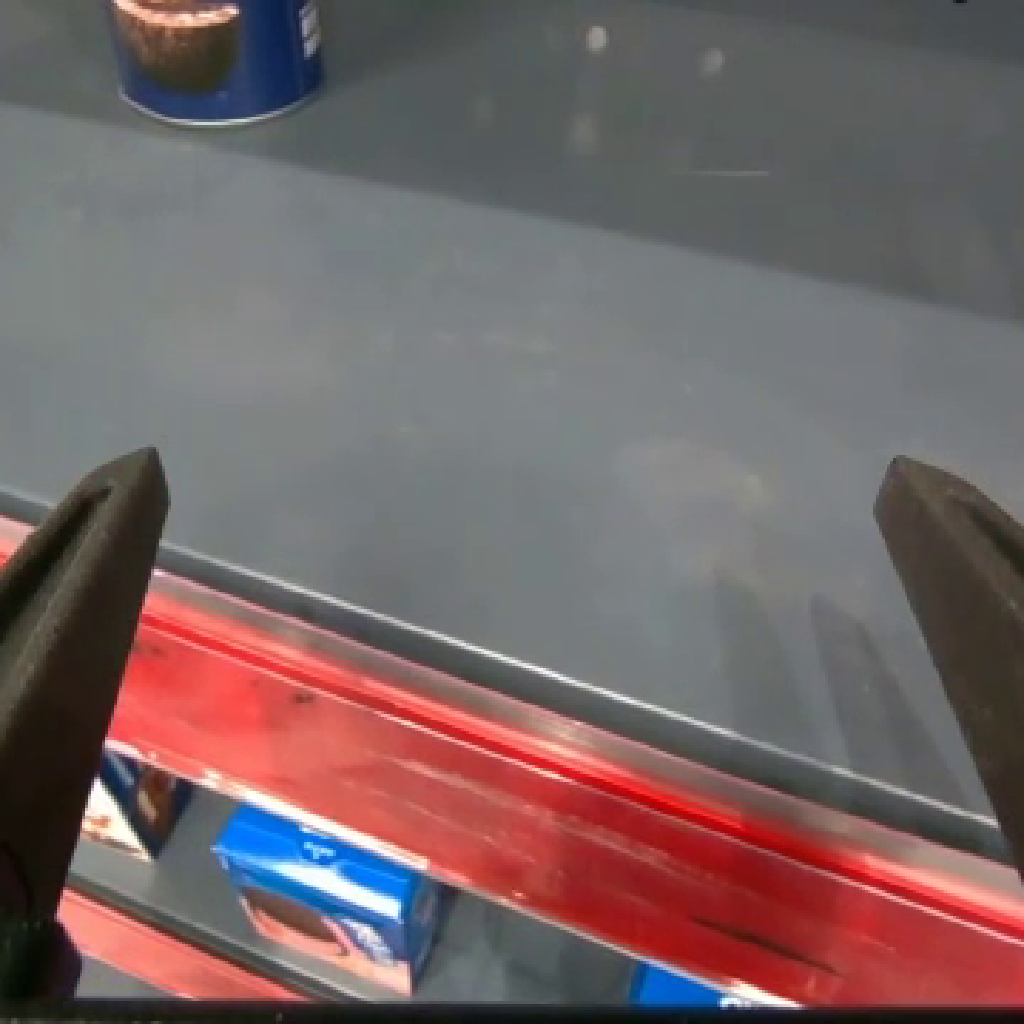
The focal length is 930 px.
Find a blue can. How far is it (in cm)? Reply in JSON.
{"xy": [217, 55], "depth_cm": 25.5}
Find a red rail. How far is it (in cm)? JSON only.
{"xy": [797, 905], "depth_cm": 15.2}
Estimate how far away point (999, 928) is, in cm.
14.1
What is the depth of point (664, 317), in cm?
21.4
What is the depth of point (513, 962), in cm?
47.7
